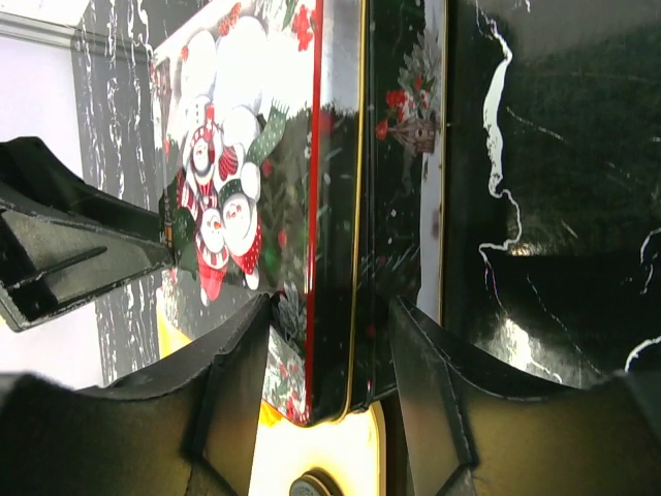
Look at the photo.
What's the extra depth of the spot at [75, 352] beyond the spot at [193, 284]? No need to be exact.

0.55 m

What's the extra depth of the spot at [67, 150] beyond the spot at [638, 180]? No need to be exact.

0.62 m

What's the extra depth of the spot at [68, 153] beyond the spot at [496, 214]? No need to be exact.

0.59 m

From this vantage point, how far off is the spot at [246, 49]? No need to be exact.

0.16 m

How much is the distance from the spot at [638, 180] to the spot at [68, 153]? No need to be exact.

0.87 m

